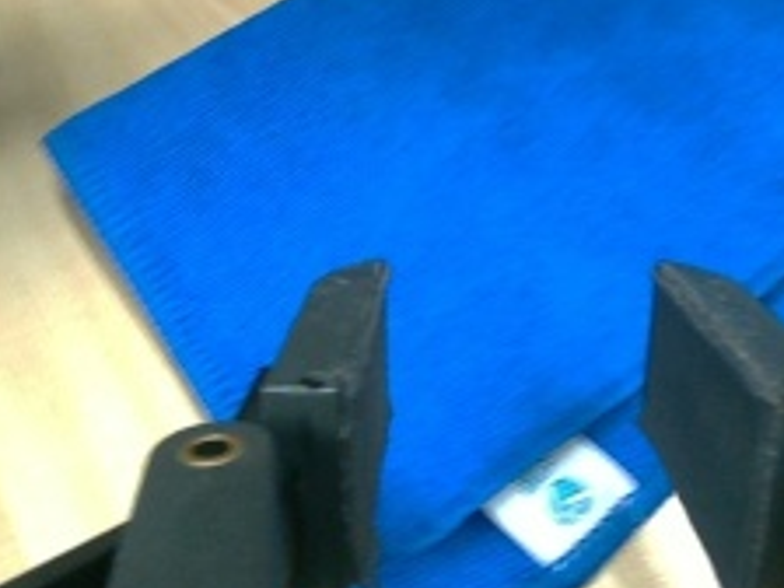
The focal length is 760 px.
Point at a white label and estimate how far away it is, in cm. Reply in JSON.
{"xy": [554, 505], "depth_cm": 13.6}
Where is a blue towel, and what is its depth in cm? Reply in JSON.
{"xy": [726, 61], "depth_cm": 18.5}
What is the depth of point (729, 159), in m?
0.171
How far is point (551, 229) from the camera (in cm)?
16.4
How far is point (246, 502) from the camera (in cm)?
6.1
